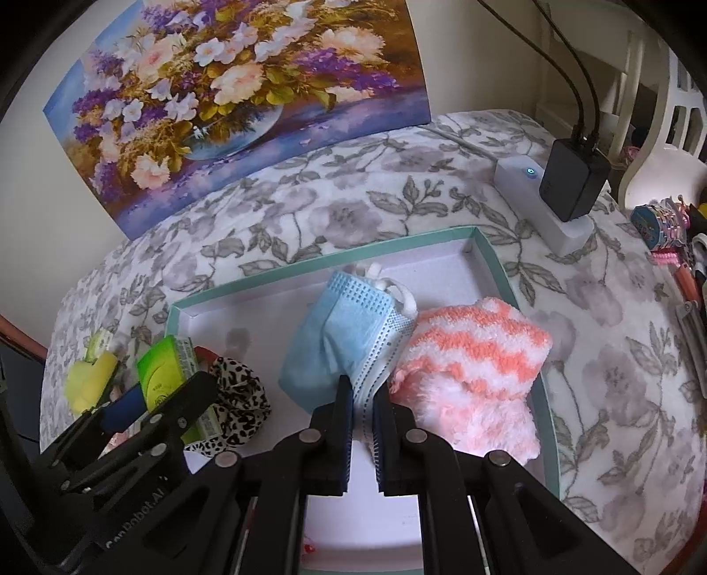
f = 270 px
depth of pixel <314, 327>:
14.1cm
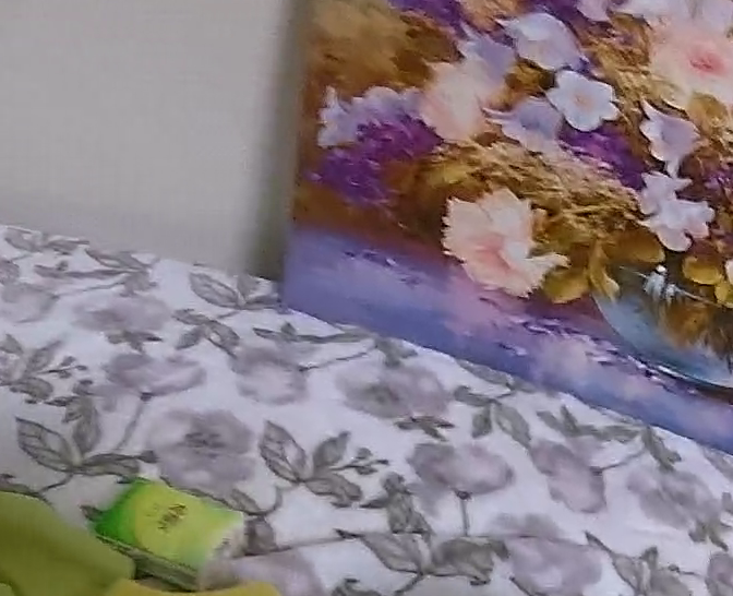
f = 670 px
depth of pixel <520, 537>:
35.9cm
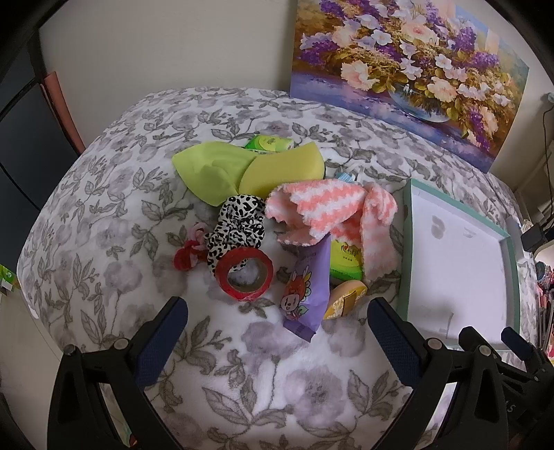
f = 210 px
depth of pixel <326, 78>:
37.6cm
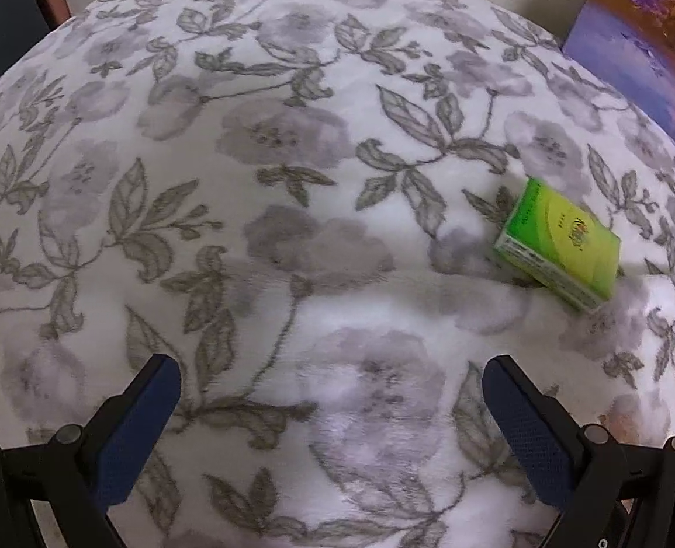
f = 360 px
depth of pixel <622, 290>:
16.1cm
